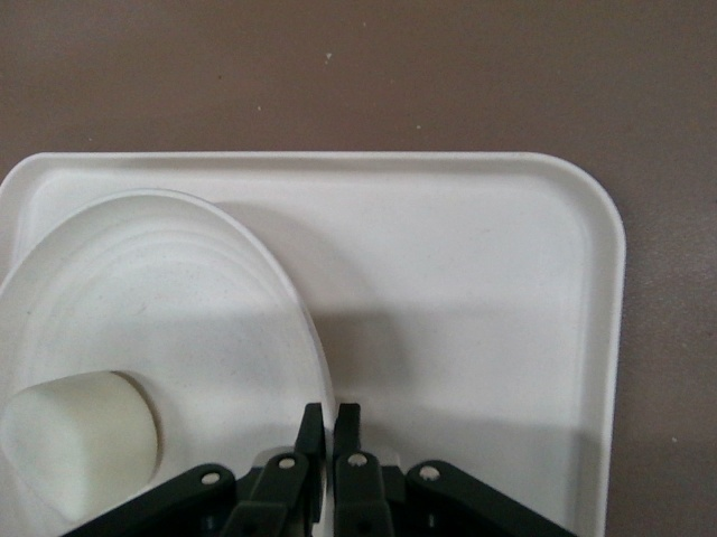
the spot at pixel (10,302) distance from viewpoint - 0.202 m
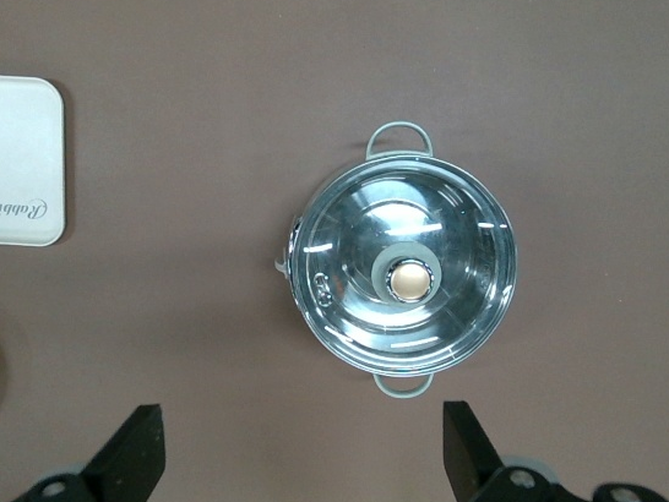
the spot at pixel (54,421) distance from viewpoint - 0.684 m
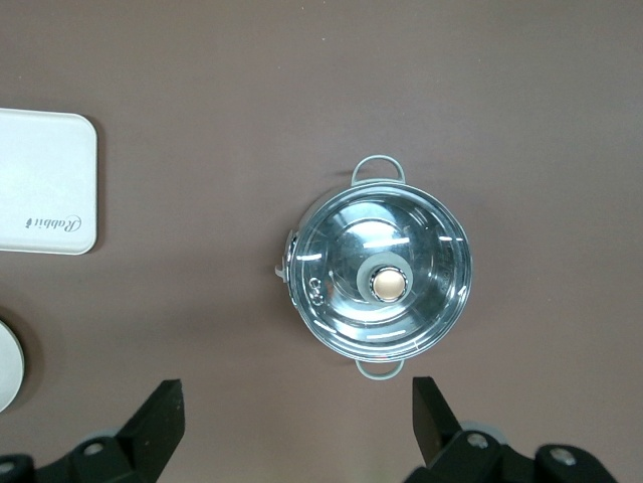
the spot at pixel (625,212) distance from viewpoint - 0.640 m
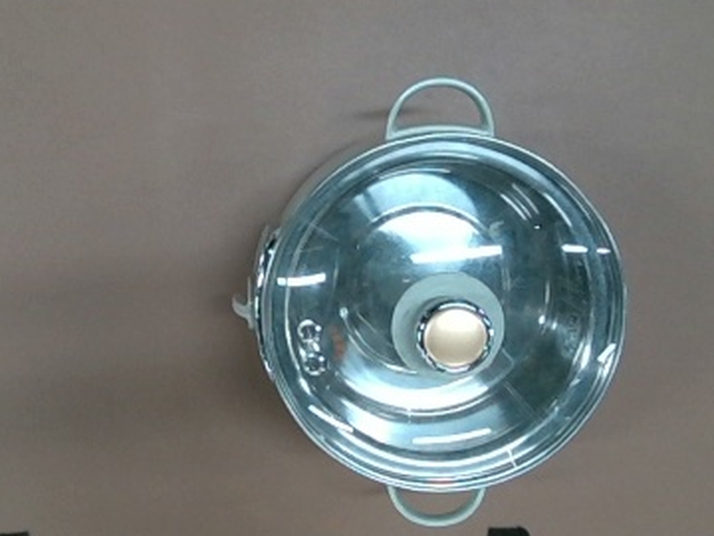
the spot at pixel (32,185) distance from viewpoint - 0.614 m
